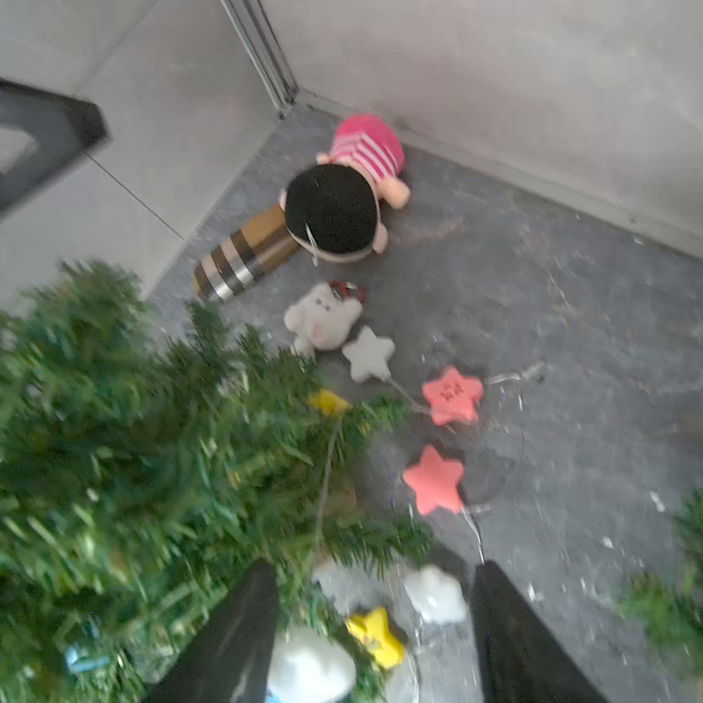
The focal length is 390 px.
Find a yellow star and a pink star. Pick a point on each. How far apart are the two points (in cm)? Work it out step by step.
Yellow star: at (385, 642), depth ≈ 34.0 cm
Pink star: at (432, 477), depth ≈ 37.6 cm
Offset across the image ≈ 13.1 cm
Depth offset = 37.6 − 34.0 = 3.6 cm
Distance = √(offset across the image² + depth offset²) = √(13.1² + 3.6²) = 13.6 cm
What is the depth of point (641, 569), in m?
0.321
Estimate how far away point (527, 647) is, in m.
0.065
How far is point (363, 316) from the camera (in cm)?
45.6
